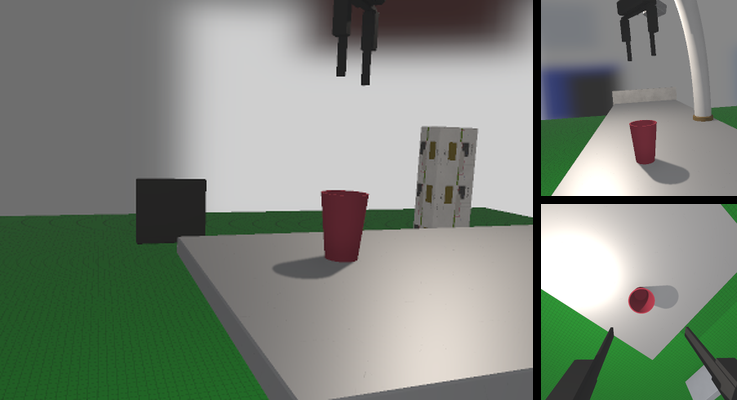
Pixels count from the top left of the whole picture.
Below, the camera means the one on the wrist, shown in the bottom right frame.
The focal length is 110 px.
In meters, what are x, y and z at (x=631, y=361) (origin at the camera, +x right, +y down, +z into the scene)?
(-0.087, 0.690, 1.273)

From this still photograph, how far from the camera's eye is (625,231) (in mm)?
327

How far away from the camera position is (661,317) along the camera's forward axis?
15.83 inches

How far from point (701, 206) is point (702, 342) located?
4.247ft

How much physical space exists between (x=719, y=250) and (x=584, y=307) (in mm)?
485

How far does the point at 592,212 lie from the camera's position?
314mm

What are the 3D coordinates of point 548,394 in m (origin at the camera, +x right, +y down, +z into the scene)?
(-1.117, 1.146, 1.380)

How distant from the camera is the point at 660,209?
0.314 m

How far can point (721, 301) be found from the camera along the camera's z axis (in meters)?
1.099

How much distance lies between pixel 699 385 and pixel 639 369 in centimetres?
68.4

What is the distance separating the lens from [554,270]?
35.3cm

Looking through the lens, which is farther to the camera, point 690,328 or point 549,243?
point 690,328

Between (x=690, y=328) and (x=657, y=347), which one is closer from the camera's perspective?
(x=657, y=347)

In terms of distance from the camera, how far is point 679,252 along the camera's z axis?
0.344 meters

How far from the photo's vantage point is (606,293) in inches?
14.79

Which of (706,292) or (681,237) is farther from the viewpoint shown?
(706,292)

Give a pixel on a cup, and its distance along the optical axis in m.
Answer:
(641, 300), 0.374 m

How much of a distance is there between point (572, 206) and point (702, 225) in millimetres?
377
